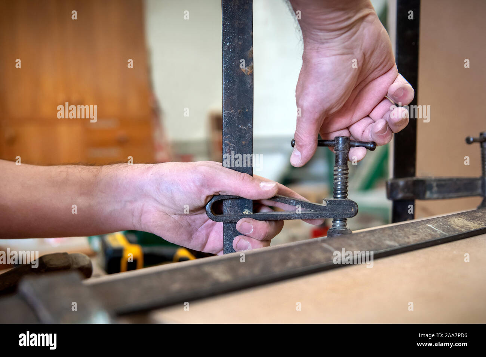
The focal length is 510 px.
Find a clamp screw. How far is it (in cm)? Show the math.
Position in the image: (341, 175)
Opposite edges: (337, 234), (344, 136)
Size in pixels = √((344 − 337)² + (234 − 136)²) = 98 px
Physical size ≈ 9.1 cm
Depth = focal length × physical size / size in pixels = 510 × 9.1 / 98 = 47.4 cm
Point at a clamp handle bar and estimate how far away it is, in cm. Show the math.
Position in the image: (351, 143)
Opposite edges: (291, 142), (375, 145)
Size in pixels = √((375 − 291)² + (145 − 142)²) = 84 px
Physical size ≈ 8.1 cm
Depth = focal length × physical size / size in pixels = 510 × 8.1 / 84 = 49.2 cm
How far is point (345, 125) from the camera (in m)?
0.567
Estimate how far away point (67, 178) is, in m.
0.577
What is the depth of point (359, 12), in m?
0.470
